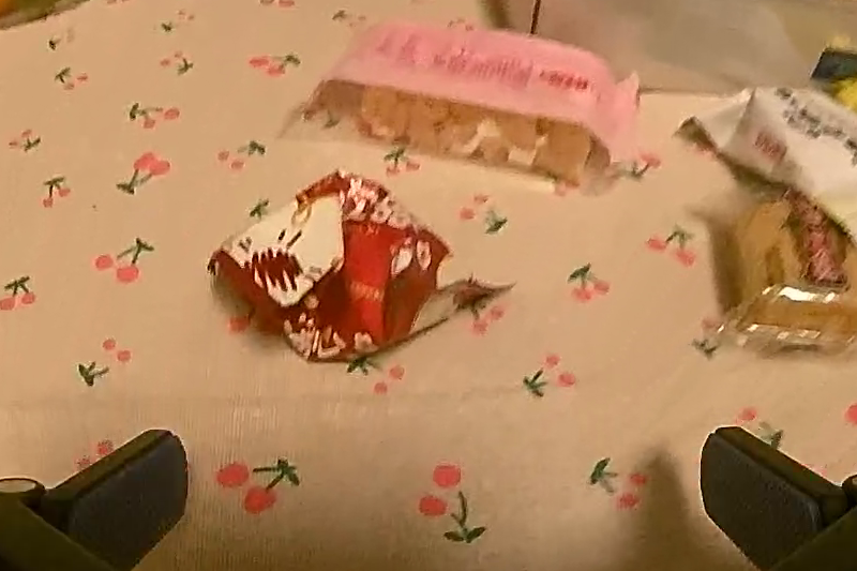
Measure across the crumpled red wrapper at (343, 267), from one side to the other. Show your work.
Real span ≈ 4.1 cm
Opposite edges: (296, 197), (396, 346)
Apparent span = √((396 - 296)² + (346 - 197)²) = 179 px
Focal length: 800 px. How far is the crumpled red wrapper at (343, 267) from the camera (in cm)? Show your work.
Depth = focal length × real span / apparent span = 800 × 4.1 / 179 = 18.3 cm
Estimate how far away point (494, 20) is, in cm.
30.0
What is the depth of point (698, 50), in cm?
26.1
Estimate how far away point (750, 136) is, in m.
0.23
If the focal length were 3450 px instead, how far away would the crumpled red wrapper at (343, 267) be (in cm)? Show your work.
Depth = focal length × real span / apparent span = 3450 × 4.1 / 179 = 79.0 cm
